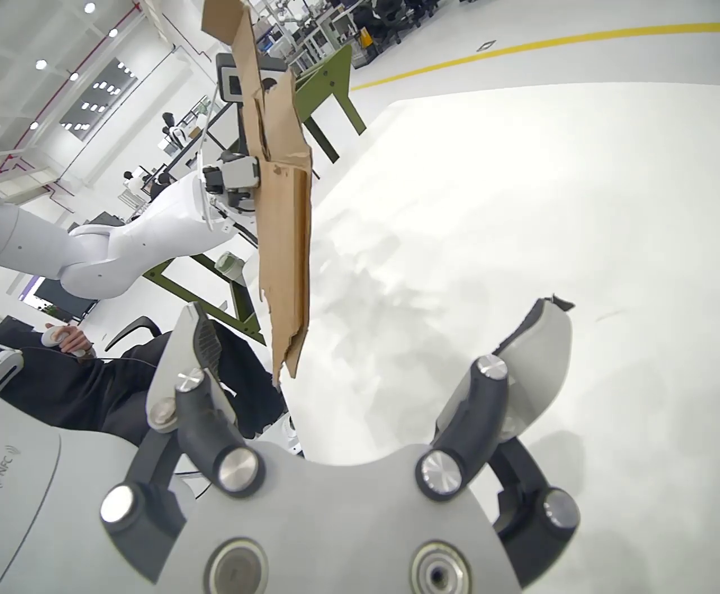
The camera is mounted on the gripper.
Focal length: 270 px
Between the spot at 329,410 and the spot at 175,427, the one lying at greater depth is the spot at 329,410.
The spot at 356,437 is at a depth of 28 cm.
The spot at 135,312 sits 325 cm from the camera.
